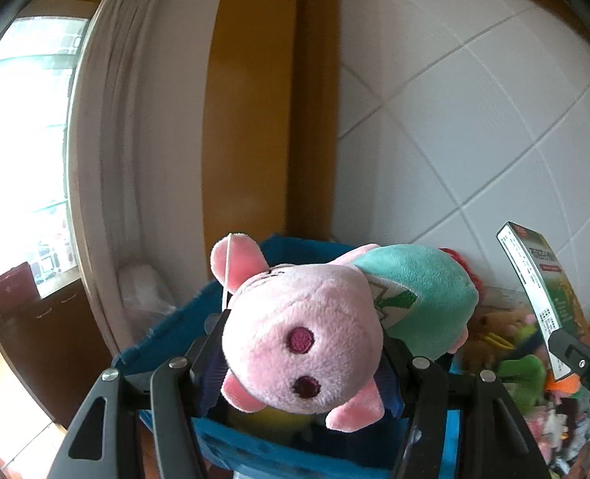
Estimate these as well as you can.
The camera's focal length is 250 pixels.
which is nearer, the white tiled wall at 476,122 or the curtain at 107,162 The white tiled wall
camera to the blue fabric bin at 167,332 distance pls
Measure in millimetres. Approximately 287 millimetres
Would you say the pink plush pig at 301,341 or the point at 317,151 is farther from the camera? The point at 317,151
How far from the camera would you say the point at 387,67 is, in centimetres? Approximately 60.3 centimetres
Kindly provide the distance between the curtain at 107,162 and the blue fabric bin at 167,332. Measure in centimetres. Approximately 99.1 centimetres
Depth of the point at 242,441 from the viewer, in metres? Approximately 0.158 metres
